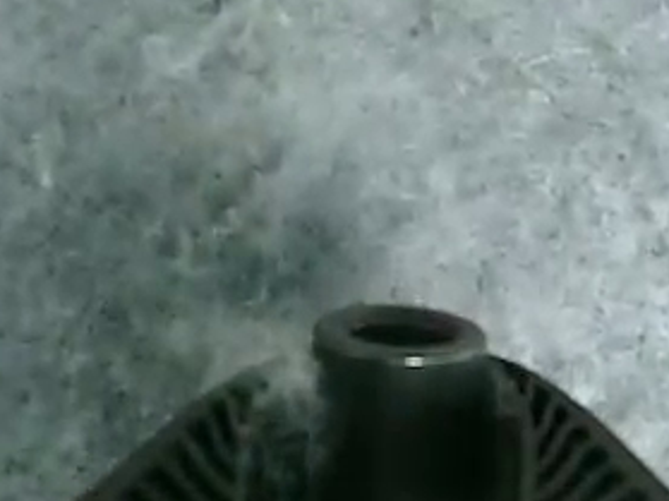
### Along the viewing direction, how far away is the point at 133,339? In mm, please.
175 millimetres

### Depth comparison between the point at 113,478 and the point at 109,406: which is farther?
The point at 109,406

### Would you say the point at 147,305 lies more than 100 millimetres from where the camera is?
Yes

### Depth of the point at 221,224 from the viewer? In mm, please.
181 millimetres

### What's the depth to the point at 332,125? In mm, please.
188 millimetres

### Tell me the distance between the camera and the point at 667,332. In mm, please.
182 millimetres

